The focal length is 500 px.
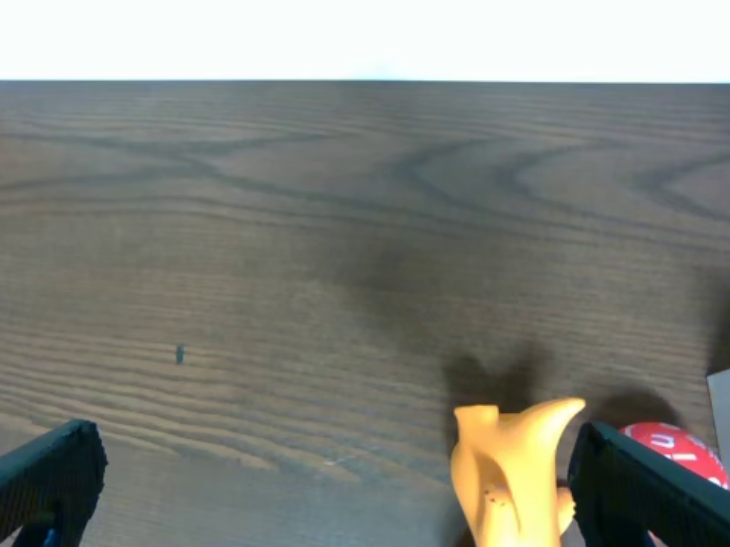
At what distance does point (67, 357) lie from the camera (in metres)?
0.387

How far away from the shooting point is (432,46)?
42.9 cm

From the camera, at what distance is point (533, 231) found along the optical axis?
1.310 feet

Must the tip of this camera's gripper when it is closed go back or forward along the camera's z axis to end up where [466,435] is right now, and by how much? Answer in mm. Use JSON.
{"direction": "forward", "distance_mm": 203}

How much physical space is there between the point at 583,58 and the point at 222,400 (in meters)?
0.405

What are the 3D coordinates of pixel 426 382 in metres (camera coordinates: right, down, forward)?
(0.043, 0.078, 0.360)

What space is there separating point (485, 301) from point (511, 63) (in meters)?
0.216

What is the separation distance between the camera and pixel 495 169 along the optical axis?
42.3cm

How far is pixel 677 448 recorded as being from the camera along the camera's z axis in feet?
0.918

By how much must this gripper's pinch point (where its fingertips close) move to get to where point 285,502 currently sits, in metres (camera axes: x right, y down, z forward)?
(-0.047, 0.124, 0.241)

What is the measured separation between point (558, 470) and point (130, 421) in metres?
0.308

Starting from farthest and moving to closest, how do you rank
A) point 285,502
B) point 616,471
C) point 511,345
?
point 511,345
point 285,502
point 616,471

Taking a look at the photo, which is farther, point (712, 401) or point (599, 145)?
point (599, 145)

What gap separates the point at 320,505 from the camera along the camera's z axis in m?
0.333

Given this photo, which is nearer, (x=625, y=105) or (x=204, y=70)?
(x=625, y=105)

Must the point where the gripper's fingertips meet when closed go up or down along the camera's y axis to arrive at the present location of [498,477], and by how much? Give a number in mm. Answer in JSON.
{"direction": "down", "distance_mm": 79}

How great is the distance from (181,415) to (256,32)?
0.332 m

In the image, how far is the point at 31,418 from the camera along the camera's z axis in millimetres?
369

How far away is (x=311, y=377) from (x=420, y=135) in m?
0.231

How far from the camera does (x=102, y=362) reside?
38.3cm

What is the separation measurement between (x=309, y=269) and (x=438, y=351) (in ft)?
0.396

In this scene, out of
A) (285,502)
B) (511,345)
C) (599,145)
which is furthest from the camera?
(599,145)

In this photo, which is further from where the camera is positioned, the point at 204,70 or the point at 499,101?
the point at 204,70

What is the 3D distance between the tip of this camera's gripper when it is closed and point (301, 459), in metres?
0.271

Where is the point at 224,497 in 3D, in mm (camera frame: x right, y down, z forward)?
(-99, 158, 339)

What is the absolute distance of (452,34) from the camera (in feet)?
1.360

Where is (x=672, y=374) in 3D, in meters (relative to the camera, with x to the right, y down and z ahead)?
(0.209, 0.069, 0.351)
